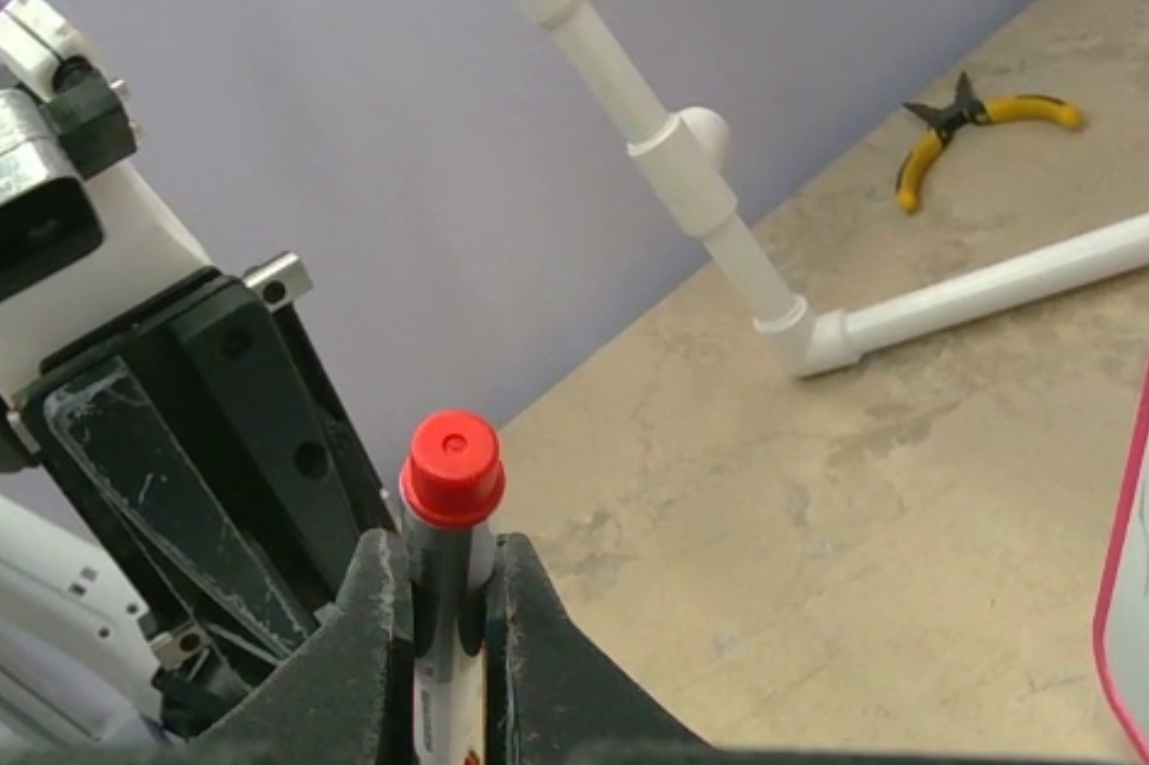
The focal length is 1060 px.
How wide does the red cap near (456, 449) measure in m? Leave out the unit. 0.011
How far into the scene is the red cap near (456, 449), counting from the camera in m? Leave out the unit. 0.111
